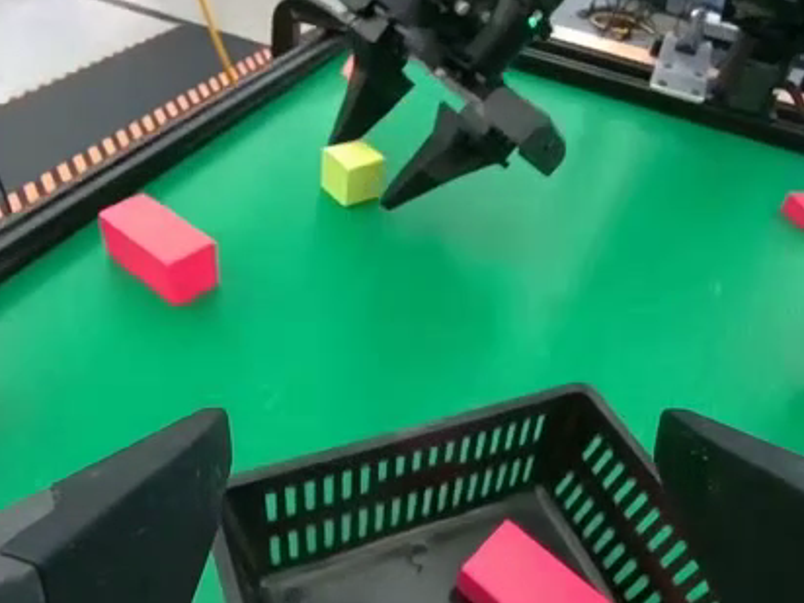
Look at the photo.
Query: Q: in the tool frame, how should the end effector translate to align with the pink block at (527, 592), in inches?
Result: Right 1.6 in; down 4.3 in.
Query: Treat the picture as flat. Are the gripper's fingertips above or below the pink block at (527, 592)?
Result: Above.
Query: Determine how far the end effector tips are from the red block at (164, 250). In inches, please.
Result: 10.1 in.
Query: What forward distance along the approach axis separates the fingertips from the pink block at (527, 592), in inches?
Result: 3.4 in.
